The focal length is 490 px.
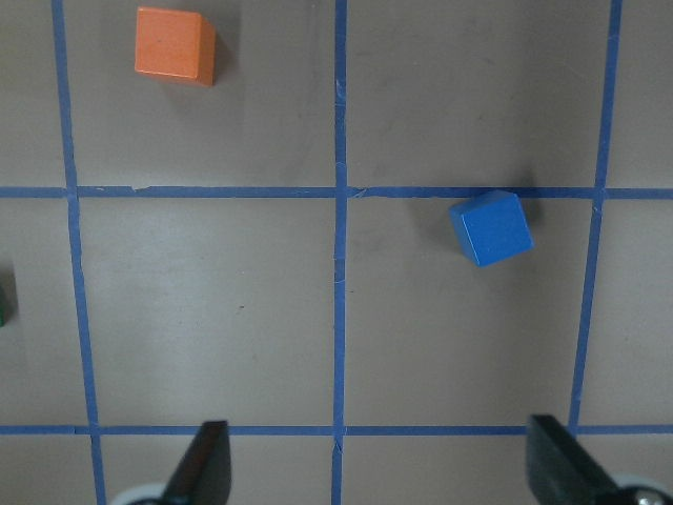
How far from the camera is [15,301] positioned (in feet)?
1.52

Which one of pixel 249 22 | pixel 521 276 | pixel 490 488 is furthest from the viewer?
pixel 490 488

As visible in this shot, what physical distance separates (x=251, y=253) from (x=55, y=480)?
0.32m

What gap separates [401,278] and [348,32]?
0.742 ft

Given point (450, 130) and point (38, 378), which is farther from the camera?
point (38, 378)

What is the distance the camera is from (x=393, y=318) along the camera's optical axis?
0.47 m

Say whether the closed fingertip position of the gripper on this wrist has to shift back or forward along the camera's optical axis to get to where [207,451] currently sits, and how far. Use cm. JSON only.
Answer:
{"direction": "back", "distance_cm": 3.4}

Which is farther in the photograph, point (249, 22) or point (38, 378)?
point (38, 378)

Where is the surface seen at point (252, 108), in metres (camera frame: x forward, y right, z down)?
(0.433, -0.080, -0.125)

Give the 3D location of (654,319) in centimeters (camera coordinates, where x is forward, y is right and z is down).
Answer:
(47.4, 30.5, 6.9)

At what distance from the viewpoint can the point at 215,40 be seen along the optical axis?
422 mm

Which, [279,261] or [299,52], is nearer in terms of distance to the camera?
[299,52]

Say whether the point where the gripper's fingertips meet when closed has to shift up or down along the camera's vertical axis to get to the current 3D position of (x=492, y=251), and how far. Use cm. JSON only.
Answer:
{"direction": "up", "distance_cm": 5.8}

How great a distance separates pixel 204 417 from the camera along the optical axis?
0.49m

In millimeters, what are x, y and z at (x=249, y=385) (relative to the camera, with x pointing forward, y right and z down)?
(483, -92, 135)

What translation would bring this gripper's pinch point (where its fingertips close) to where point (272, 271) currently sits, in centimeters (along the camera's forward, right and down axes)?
(30.2, -7.7, -3.8)

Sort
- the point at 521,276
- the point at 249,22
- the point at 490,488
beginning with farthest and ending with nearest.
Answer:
the point at 490,488 → the point at 521,276 → the point at 249,22

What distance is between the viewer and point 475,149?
44.2cm

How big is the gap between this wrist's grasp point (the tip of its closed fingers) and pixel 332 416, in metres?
0.35

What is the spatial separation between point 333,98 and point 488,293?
0.23 m

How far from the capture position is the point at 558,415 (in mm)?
492

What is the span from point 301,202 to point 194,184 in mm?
99

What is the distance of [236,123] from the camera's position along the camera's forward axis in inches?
17.14

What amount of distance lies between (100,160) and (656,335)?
1.822 feet

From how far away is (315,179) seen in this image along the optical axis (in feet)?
1.46

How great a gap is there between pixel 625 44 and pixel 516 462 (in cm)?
41.4

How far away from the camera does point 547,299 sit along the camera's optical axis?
0.47 metres
